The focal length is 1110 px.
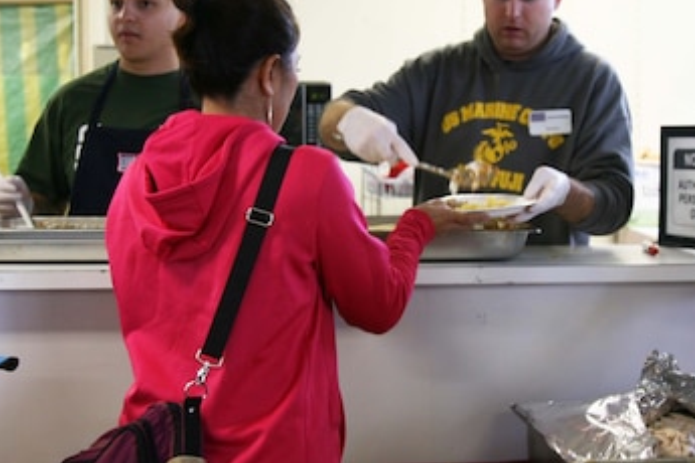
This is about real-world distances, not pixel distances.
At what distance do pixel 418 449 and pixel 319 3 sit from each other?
4232 mm

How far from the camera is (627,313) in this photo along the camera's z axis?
2235 millimetres

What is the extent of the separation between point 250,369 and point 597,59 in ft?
4.80

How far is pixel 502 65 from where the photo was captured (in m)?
2.76

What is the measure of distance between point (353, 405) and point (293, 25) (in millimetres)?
859

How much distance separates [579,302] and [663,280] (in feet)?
0.58

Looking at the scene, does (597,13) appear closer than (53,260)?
No

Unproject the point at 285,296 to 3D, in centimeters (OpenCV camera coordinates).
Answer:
(-9, 9, 162)

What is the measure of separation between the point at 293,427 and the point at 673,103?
511 cm

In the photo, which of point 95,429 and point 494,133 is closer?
point 95,429

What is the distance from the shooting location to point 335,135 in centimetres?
265

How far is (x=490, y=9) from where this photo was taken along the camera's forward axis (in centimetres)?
274

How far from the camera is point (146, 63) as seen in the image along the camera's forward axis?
304cm

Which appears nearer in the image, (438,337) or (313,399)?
(313,399)

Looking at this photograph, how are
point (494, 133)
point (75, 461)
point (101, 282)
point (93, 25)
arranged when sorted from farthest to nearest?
point (93, 25) > point (494, 133) > point (101, 282) > point (75, 461)

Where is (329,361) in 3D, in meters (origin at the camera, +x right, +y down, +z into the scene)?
(-0.03, 0.20, 1.74)

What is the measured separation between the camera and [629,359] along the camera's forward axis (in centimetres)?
225

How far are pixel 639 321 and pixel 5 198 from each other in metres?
1.36

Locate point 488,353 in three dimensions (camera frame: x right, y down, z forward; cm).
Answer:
(28, 24, 223)

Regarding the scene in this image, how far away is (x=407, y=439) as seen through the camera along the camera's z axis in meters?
2.25

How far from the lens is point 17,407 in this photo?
2.23m

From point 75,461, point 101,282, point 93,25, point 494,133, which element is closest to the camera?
point 75,461

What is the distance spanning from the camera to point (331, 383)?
173cm
